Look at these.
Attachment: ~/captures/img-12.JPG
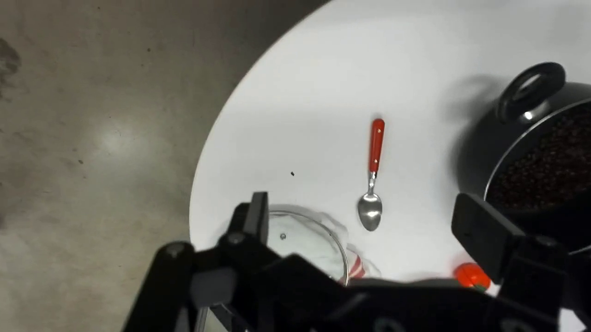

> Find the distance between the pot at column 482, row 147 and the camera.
18.9 inches
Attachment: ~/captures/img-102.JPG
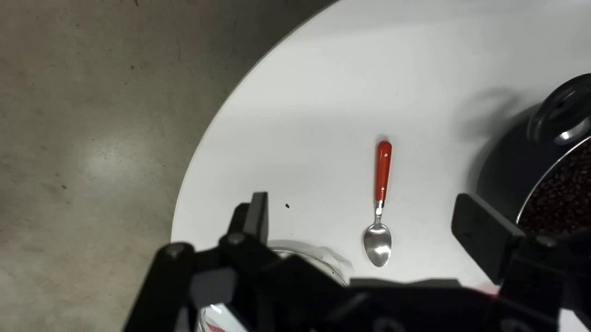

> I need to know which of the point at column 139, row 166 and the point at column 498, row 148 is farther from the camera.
the point at column 139, row 166
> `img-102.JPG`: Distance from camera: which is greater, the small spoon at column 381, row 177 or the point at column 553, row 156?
the small spoon at column 381, row 177
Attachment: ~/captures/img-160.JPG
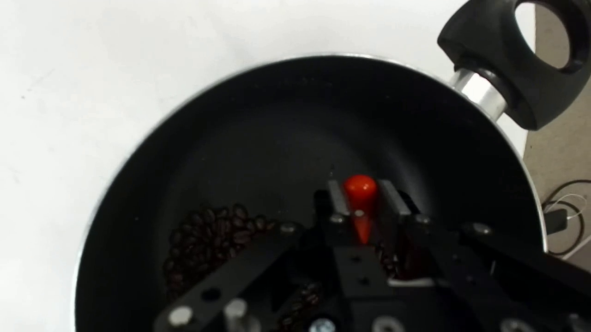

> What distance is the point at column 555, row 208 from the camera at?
48.5 inches
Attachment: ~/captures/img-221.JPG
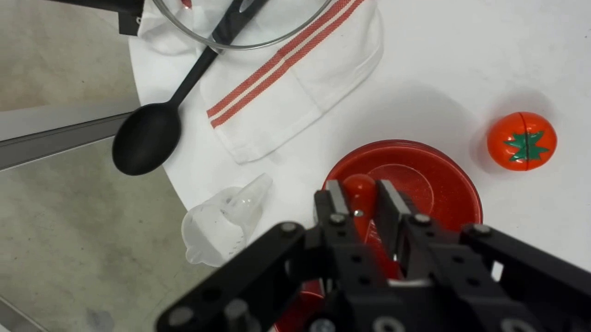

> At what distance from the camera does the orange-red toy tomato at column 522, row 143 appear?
13.0 inches
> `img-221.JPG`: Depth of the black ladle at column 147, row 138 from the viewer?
17.9 inches
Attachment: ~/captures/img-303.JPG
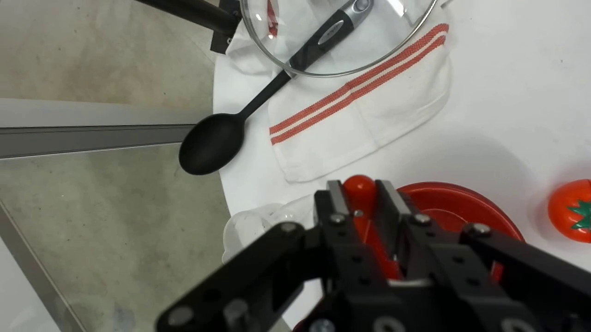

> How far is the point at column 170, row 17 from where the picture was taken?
57.5 inches
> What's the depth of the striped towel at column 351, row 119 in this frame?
17.3 inches
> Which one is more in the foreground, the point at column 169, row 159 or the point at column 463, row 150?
the point at column 463, row 150
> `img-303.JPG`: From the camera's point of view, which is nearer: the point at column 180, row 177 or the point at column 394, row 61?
the point at column 394, row 61
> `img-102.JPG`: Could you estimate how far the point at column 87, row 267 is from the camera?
54.8 inches
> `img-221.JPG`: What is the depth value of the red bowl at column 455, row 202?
14.3 inches
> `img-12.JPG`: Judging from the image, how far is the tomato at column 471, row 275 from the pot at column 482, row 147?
10.9 inches
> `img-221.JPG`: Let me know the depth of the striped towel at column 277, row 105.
16.8 inches
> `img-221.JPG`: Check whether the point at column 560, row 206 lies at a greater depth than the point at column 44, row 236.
nope
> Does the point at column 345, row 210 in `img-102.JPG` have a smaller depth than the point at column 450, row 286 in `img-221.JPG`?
nope
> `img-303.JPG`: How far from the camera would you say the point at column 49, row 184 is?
93.1 inches
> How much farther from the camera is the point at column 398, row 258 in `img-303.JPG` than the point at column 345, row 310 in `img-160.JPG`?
1.9 inches
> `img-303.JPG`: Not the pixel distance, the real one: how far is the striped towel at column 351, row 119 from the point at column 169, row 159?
63.1 inches
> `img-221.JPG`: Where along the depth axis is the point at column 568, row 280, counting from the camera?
3.8 inches
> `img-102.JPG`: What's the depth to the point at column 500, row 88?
16.3 inches
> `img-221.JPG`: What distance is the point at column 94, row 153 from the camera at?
68.2 inches
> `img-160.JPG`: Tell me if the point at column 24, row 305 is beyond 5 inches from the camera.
yep
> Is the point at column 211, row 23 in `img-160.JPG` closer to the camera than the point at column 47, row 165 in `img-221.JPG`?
yep
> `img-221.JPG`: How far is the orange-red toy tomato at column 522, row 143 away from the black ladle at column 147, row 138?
17.2 inches
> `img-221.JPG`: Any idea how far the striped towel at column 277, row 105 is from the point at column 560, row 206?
13.6 inches
